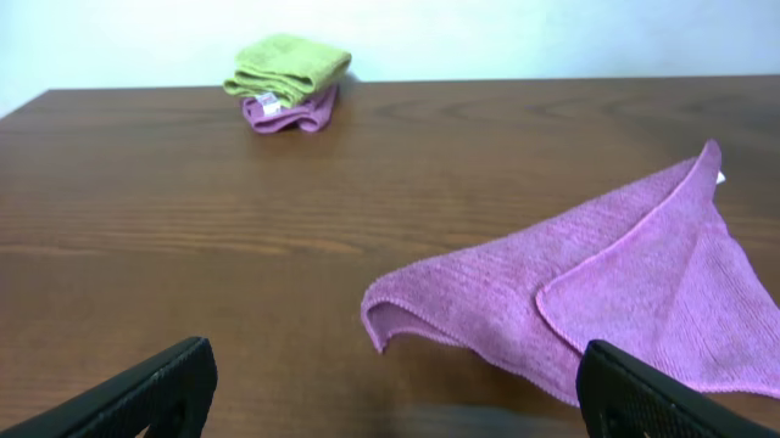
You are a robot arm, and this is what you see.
- Along the gripper's forward direction, how far do the fingertips have left to the white tag seen at x=719, y=179? No need to be exact. Say it as you would aloud.
- two hundred ninety-one millimetres
- The gripper needs to line up with the white tag seen at x=719, y=179; what side-to-side move does that take? No need to be exact. Say it as you would aloud.
- right by three hundred eighteen millimetres
